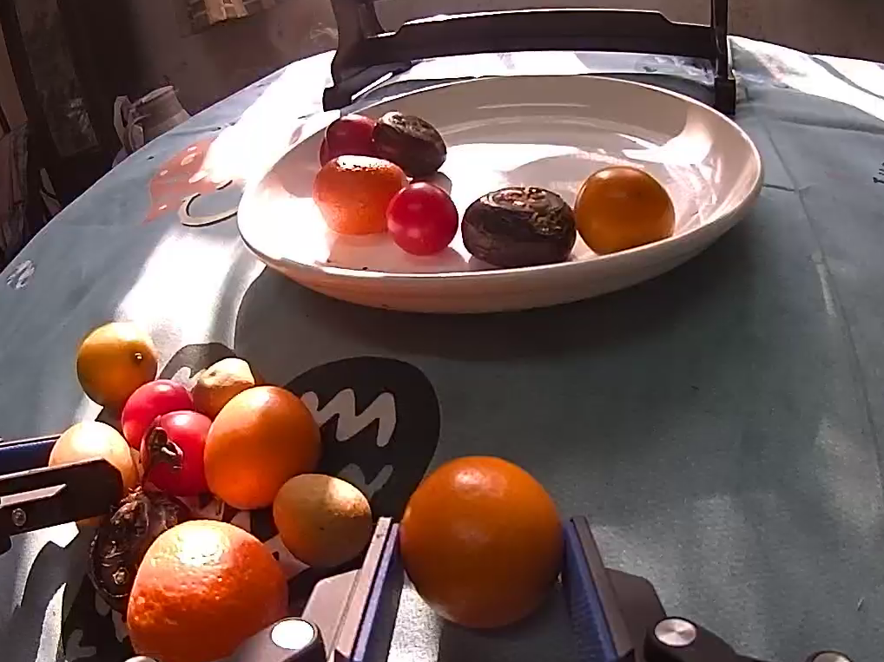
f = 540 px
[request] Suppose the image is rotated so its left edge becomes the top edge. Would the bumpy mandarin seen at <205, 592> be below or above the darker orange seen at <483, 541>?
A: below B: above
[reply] B
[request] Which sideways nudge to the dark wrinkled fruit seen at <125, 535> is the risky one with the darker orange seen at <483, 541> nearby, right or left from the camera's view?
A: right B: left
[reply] A
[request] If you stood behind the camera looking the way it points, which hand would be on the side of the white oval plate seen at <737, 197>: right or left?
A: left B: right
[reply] B
